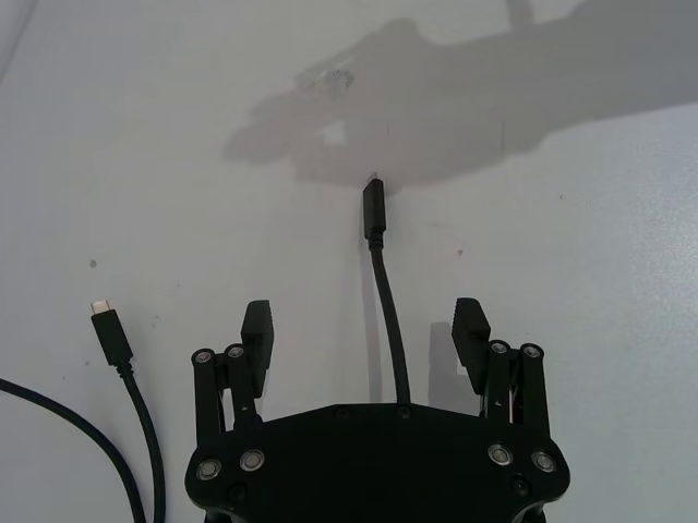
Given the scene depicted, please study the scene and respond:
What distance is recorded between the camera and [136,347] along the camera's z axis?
27.5 cm

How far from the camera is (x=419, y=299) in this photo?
0.21 meters

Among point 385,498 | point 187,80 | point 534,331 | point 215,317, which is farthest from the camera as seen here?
point 187,80

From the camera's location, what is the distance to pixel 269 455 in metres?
0.10

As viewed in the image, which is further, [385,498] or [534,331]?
[534,331]

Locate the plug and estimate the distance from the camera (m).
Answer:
(373, 208), 0.220 m

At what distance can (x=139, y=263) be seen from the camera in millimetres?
292

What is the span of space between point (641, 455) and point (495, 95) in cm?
18.4

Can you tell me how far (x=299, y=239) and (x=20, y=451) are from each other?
0.751ft

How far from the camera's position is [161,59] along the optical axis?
13.59 inches

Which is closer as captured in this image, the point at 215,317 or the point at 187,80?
the point at 215,317

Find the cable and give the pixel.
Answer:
(381, 263)

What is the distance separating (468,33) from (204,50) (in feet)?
0.65

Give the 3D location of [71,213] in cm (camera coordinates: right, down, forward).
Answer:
(-21.2, -3.9, 32.6)

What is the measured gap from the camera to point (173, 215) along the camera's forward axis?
29.4 centimetres

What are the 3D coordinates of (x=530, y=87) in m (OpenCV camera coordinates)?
(0.098, -0.094, 0.228)

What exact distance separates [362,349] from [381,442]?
11.9 cm

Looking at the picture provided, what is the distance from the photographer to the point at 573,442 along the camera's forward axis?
0.18 meters

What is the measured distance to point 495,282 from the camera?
0.21m
